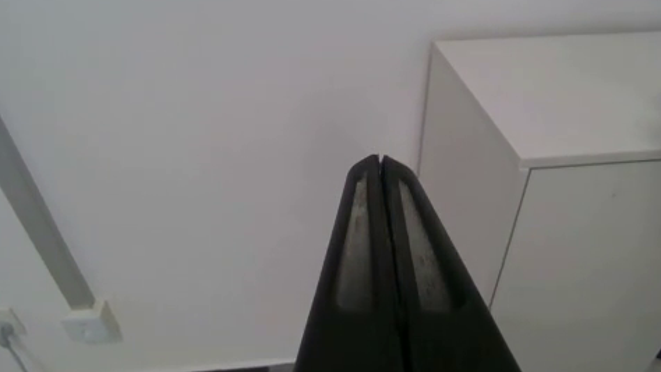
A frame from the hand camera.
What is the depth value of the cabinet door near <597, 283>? It's 39.7 centimeters away.
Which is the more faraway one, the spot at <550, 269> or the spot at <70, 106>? Probably the spot at <70, 106>.
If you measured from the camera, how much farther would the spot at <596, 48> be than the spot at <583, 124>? It's 13.6 centimeters deeper.
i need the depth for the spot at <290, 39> The camera is 50.0 centimeters from the spot at <290, 39>.
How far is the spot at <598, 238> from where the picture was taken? Estimated at 35.8 centimeters.
